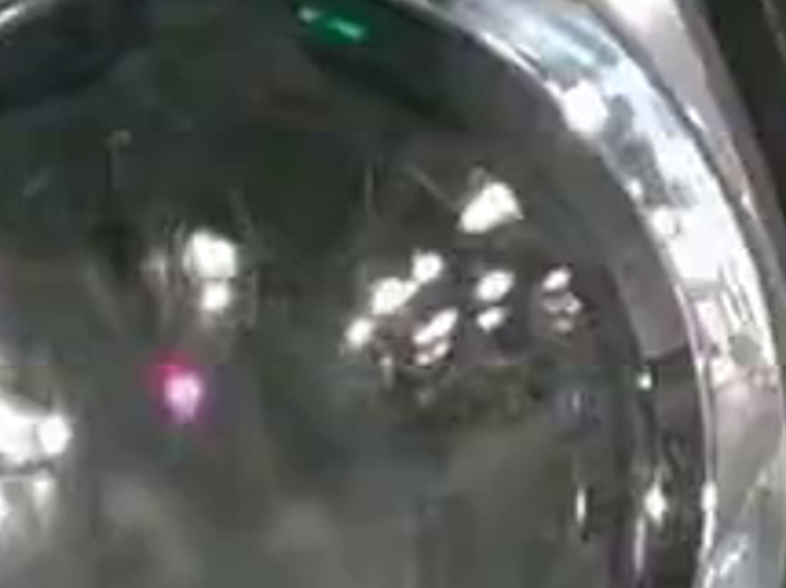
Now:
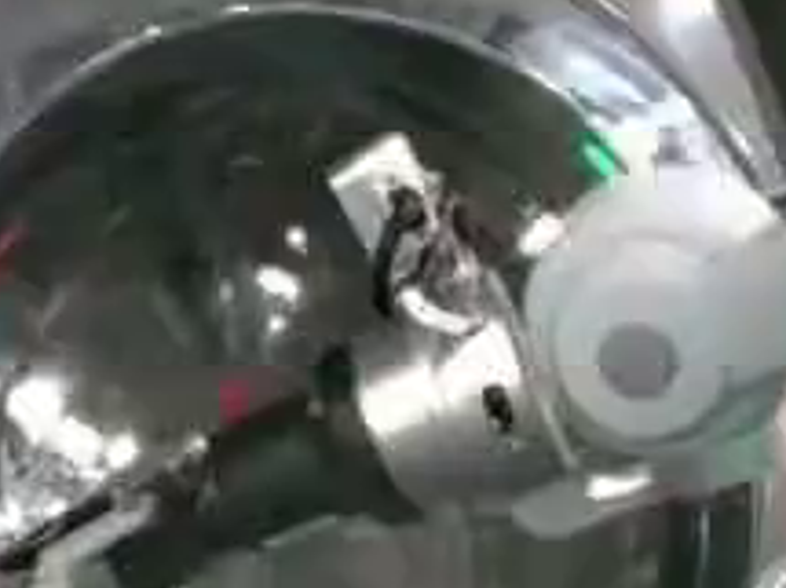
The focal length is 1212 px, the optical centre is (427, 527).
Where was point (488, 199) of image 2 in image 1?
[436, 166]
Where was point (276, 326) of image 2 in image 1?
[213, 299]
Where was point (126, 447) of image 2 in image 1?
[54, 424]
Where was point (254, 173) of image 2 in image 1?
[186, 138]
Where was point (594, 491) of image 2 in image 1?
moved
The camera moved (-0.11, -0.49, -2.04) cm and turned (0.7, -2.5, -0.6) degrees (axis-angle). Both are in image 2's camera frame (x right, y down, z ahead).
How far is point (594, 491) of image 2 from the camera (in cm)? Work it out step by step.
Same point in image 1: it moved, so can't triangulate
Depth ≈ 41.5 cm
